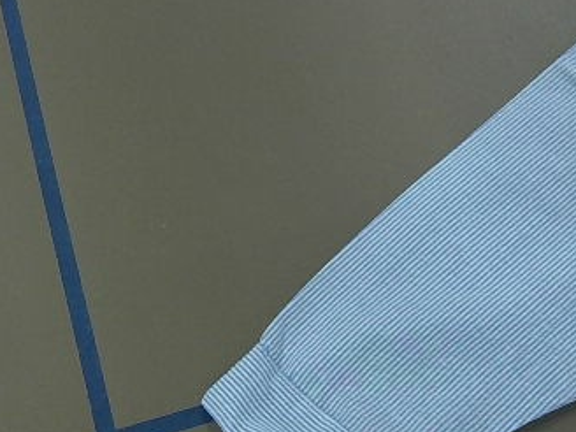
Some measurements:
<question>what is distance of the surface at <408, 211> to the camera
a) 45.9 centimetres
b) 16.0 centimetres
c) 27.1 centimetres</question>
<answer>a</answer>
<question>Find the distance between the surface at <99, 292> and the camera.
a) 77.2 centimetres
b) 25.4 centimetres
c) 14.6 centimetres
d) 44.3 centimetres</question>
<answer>d</answer>
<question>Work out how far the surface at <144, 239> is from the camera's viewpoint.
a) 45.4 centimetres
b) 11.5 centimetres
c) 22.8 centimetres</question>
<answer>a</answer>
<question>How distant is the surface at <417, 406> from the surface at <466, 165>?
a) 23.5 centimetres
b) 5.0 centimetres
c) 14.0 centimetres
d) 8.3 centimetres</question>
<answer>c</answer>
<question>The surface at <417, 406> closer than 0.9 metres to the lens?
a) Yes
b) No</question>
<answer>a</answer>
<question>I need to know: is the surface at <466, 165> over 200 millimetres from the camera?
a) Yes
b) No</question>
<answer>a</answer>
